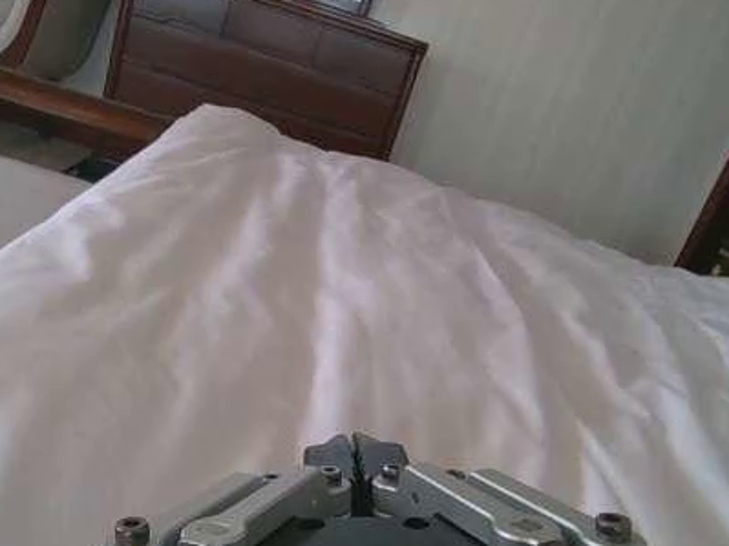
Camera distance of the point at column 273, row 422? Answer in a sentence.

The distance between the camera and the point at column 273, row 422 comes out to 1.5 feet.

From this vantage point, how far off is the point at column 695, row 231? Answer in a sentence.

The distance from the camera to the point at column 695, row 231 is 11.5 feet.

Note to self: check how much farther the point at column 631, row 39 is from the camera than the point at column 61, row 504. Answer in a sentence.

Taking the point at column 61, row 504 as the reference, the point at column 631, row 39 is farther away by 9.8 feet.

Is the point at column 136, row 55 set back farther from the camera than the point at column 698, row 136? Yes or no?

no

